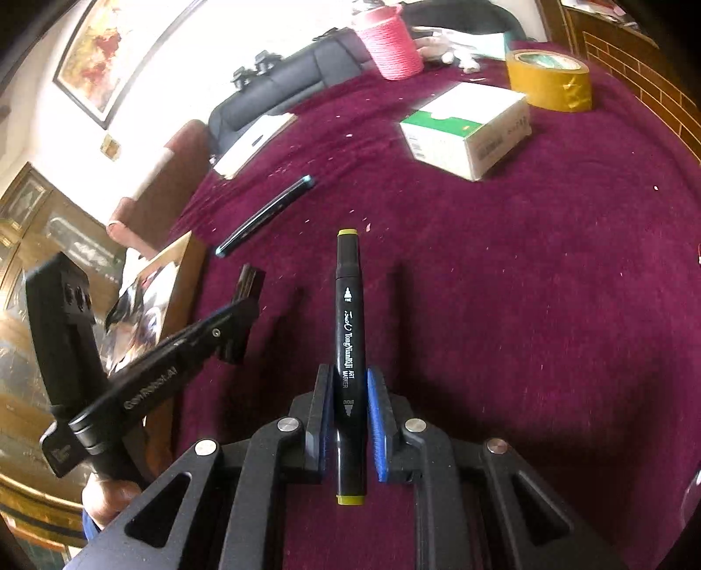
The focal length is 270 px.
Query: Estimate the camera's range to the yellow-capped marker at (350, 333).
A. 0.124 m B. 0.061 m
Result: A. 0.124 m
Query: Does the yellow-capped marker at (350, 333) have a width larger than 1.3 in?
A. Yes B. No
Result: B. No
